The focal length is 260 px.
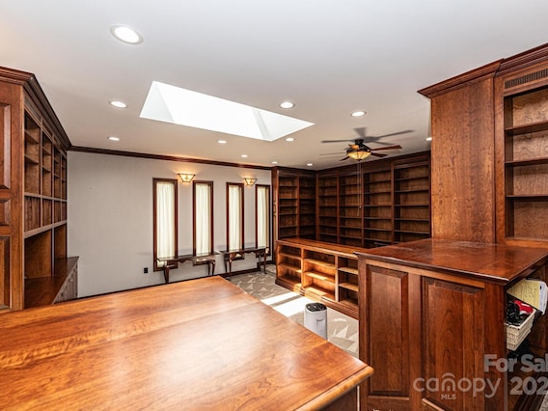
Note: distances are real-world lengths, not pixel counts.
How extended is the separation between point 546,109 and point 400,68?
1.21 metres

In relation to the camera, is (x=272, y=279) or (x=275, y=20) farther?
(x=272, y=279)

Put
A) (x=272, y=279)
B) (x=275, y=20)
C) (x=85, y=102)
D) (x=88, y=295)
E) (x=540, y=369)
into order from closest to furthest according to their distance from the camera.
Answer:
(x=275, y=20), (x=540, y=369), (x=85, y=102), (x=88, y=295), (x=272, y=279)

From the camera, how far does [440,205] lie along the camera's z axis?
7.75 ft

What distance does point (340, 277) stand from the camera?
384cm

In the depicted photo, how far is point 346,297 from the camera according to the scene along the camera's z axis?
3859 millimetres

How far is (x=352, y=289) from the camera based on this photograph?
3642 millimetres

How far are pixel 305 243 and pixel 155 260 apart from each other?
2920 millimetres

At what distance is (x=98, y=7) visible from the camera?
1.38 meters

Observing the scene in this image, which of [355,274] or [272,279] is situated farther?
[272,279]

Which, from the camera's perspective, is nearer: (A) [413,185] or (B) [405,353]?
(B) [405,353]

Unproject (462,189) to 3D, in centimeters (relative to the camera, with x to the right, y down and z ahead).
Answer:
(163, -14, 223)

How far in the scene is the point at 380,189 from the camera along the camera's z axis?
620 cm

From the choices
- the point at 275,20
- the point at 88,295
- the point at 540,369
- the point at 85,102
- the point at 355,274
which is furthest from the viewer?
the point at 88,295

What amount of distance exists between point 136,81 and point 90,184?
3166 millimetres

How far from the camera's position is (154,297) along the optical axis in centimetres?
131

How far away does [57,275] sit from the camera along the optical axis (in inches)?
127

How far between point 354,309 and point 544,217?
7.38ft

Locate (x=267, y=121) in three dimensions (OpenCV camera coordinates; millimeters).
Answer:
(-97, -1316, 4040)

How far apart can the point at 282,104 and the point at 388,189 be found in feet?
14.0

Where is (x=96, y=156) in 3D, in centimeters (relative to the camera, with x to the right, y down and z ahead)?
(-311, -86, 456)

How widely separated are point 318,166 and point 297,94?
441cm

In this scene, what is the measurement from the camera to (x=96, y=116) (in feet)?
9.71
